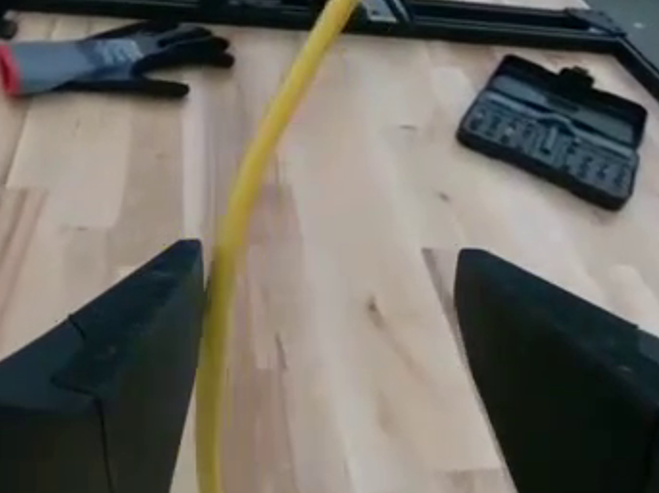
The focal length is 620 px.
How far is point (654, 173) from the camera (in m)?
0.590
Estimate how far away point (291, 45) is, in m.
0.673
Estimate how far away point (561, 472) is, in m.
0.075
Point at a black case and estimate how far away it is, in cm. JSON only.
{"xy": [548, 123], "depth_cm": 59.3}
